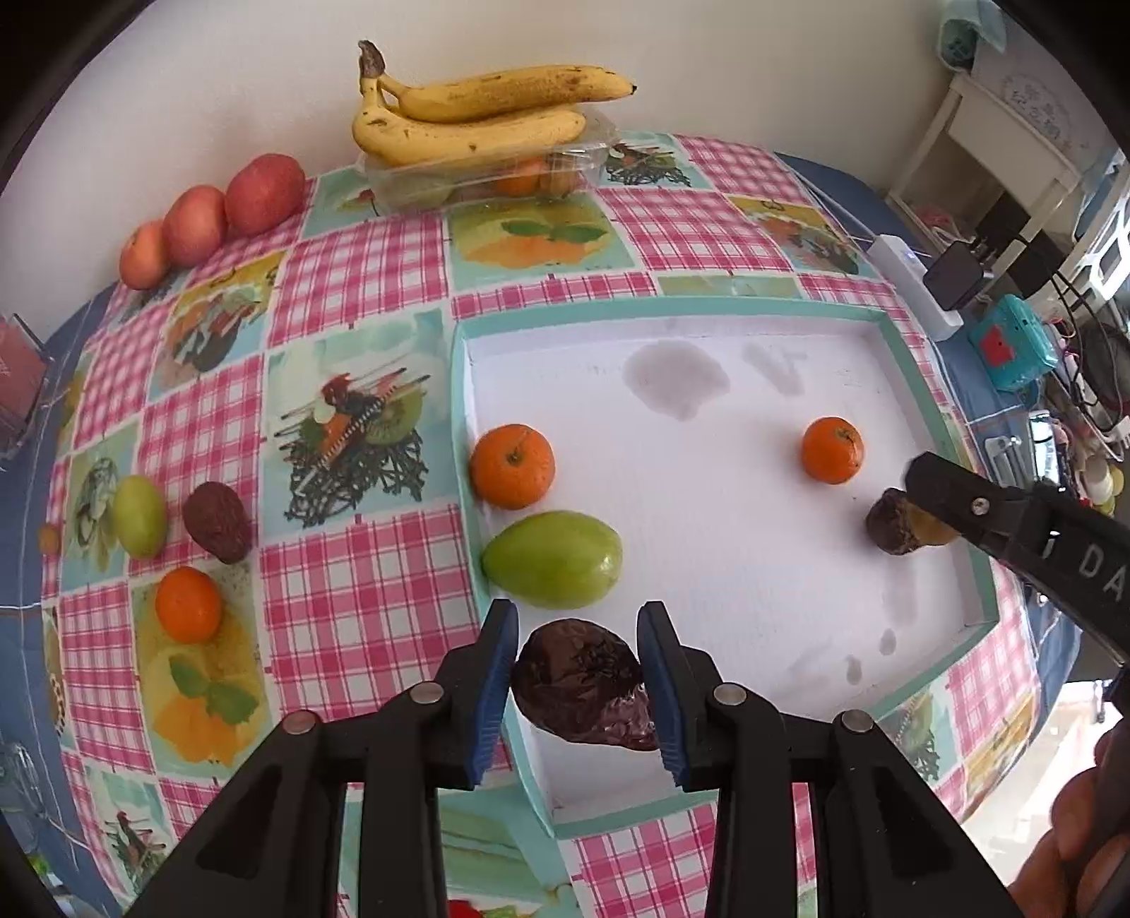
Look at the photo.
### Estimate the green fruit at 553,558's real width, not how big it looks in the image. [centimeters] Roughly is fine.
Just about 4 centimeters.

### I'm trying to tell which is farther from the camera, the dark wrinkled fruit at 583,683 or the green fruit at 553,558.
The green fruit.

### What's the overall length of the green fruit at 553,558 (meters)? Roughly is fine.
I'd guess 0.05 meters.

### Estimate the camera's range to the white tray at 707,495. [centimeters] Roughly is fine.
The camera is 20 centimeters from the white tray at 707,495.

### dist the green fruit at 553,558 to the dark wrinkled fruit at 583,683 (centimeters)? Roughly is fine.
Close to 6 centimeters.

